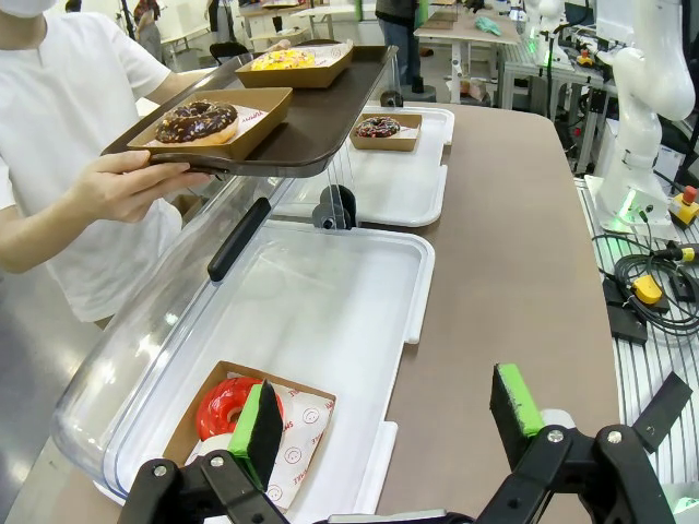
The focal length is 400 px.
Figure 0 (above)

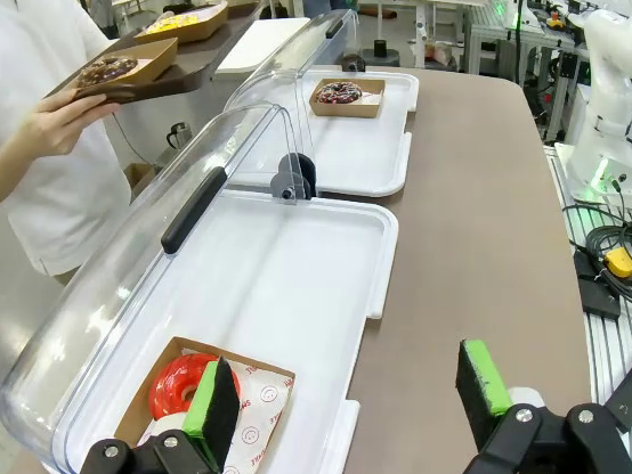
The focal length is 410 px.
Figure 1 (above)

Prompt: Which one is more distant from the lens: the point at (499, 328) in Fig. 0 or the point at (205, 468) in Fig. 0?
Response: point at (499, 328) in Fig. 0

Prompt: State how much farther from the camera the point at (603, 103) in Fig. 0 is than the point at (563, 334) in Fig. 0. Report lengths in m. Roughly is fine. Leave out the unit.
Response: 1.39

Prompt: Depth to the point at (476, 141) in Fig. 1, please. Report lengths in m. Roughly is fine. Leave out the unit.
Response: 0.71

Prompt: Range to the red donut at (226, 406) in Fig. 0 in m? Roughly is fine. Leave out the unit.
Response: 0.37

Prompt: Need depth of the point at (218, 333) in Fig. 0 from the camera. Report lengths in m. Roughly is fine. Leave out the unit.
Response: 0.49

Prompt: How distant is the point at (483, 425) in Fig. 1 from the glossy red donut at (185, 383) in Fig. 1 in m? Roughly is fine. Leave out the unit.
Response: 0.33

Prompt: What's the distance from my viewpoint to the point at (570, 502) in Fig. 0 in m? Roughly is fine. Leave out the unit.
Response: 0.29

